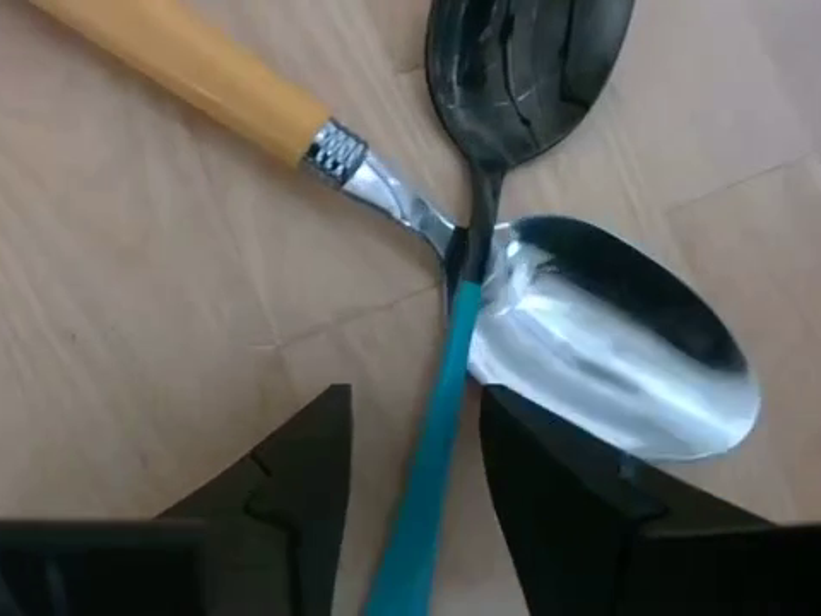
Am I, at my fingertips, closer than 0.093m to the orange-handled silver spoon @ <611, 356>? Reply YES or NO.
YES

